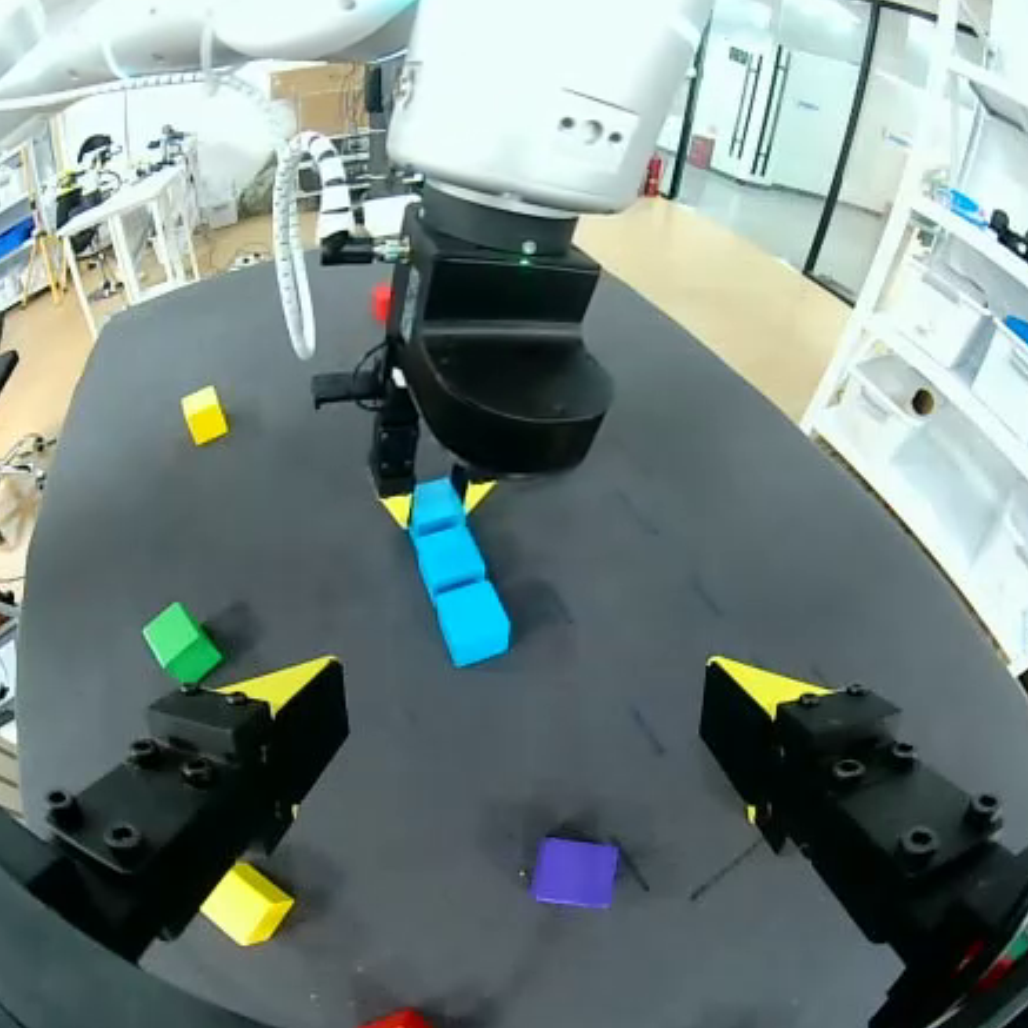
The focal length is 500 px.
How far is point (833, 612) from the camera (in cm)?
29.1
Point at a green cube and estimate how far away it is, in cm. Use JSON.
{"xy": [179, 643], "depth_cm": 20.1}
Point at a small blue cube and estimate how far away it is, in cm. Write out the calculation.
Pixel: (471, 615)
Edges: (462, 586), (485, 657)
Size in the image = √((485 − 462)² + (657 − 586)²) = 75 px
True size ≈ 3.8 cm
Distance from the camera = focal length × true size ÷ size in the image = 500 × 3.8 ÷ 75 = 25.3 cm
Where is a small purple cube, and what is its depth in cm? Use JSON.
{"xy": [577, 871], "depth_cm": 15.8}
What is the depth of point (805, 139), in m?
2.422
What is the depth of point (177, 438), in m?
0.336
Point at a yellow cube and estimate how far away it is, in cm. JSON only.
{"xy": [201, 408], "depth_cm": 32.1}
